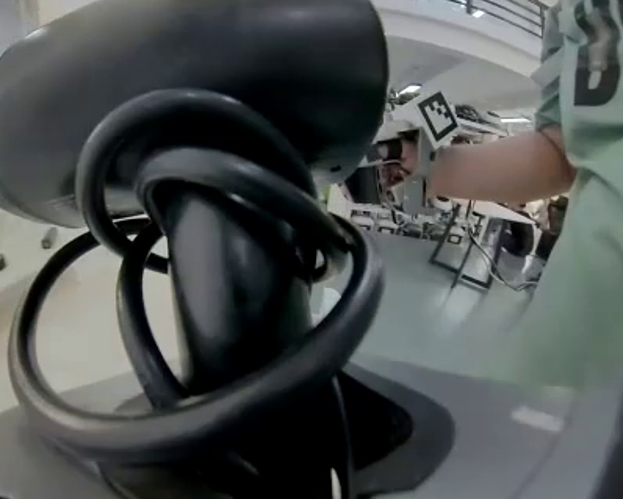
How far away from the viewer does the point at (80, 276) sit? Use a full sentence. The photo places the point at (80, 276) at a depth of 334 mm.
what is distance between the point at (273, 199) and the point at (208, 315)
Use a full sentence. A string stretched from the point at (273, 199) to the point at (208, 315) would measure 47 mm.
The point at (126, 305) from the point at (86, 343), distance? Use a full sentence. As the crow flies, the point at (126, 305) to the point at (86, 343) is 347 mm.
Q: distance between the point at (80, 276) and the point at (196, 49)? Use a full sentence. Going straight from the point at (80, 276) to the point at (196, 49) covers 520 mm.
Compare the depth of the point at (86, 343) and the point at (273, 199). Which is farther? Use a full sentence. Measured from the camera, the farther of the point at (86, 343) and the point at (273, 199) is the point at (86, 343).
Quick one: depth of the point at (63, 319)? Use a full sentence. The depth of the point at (63, 319) is 259 mm.
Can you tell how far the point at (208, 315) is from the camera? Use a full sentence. From the viewpoint of this photo, the point at (208, 315) is 78 mm away.
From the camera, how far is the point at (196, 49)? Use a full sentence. Looking through the camera, the point at (196, 49) is about 52 mm away.
